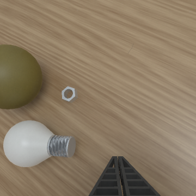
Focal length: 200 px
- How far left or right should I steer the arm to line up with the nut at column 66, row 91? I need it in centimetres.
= left 4.6
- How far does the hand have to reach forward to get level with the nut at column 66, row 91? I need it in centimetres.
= 3.4
